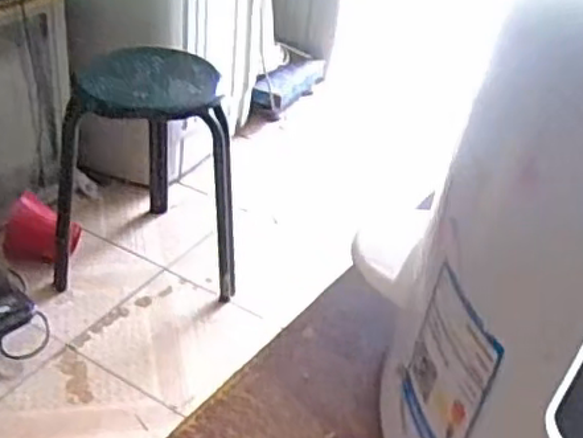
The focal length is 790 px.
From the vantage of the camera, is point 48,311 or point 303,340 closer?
point 303,340

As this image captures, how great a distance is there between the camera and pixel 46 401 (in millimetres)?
1259

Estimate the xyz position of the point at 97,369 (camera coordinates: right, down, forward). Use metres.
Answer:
(-0.340, 0.265, 1.344)

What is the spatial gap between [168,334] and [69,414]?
0.843ft

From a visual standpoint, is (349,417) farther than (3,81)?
No

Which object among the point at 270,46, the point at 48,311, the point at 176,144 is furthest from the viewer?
the point at 270,46

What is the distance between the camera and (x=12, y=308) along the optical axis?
1261 mm

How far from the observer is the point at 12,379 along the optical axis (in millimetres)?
1273

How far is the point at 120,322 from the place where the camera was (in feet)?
4.75

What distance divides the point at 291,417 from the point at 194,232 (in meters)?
1.39

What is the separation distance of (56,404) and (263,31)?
1152mm

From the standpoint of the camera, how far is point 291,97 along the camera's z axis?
2282 millimetres

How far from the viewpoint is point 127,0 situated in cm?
162.3

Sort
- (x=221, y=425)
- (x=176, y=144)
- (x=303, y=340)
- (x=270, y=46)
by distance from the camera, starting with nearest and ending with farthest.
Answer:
(x=221, y=425) < (x=303, y=340) < (x=176, y=144) < (x=270, y=46)

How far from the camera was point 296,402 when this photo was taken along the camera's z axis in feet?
1.11

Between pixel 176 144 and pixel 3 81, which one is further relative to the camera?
pixel 176 144

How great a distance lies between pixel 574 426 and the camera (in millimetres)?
236

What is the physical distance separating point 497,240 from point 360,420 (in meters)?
0.13

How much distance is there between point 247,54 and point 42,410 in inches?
41.59

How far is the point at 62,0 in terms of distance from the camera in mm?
1499

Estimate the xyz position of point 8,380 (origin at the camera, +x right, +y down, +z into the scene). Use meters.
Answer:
(-0.473, 0.270, 1.267)

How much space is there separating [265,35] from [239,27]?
0.19 metres

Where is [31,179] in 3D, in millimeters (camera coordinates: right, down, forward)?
(-552, -85, 1619)
